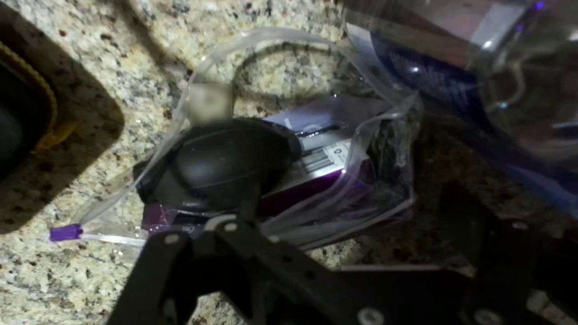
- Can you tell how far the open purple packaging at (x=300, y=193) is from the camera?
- Its depth is about 174 mm.
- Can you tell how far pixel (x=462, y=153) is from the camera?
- Its depth is about 281 mm.
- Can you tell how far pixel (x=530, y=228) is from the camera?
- Its depth is about 114 mm.
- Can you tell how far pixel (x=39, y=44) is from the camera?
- Its depth is about 176 mm.
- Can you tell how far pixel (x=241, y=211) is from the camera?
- Its depth is about 128 mm.
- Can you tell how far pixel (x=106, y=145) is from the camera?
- Its depth is about 210 mm.
